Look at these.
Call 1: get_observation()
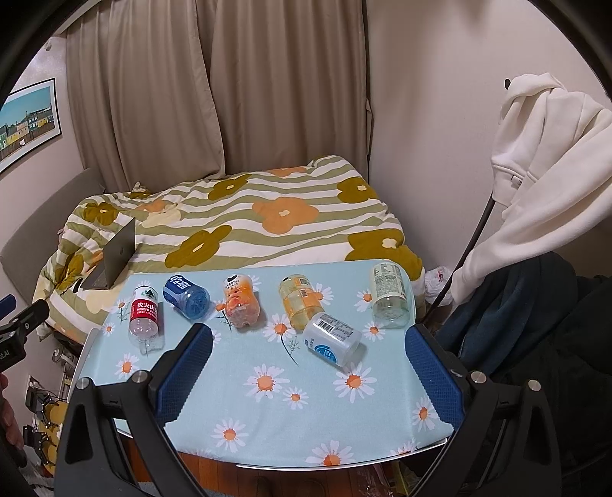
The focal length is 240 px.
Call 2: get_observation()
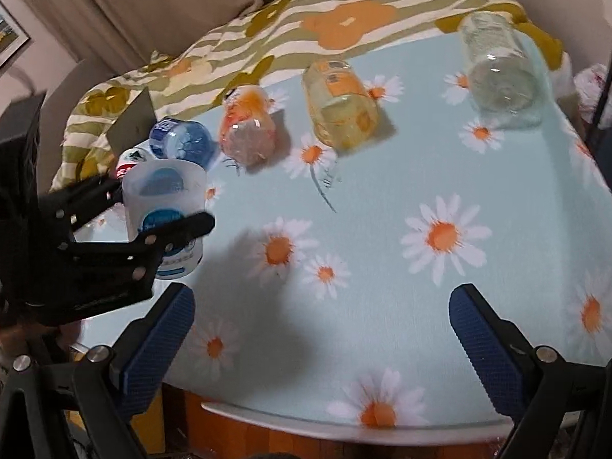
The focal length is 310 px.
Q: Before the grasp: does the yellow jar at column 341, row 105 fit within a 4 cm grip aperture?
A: No.
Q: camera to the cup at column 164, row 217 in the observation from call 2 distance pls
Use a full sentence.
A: Looking through the camera, the cup at column 164, row 217 in the observation from call 2 is about 18.8 cm away.
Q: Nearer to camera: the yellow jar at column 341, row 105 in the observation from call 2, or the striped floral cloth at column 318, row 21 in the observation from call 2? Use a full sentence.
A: Of the yellow jar at column 341, row 105 in the observation from call 2 and the striped floral cloth at column 318, row 21 in the observation from call 2, the one in front from the camera's view is the yellow jar.
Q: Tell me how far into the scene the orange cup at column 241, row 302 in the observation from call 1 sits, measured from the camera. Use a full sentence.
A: Seen from the camera, the orange cup at column 241, row 302 in the observation from call 1 lies at a depth of 36.7 cm.
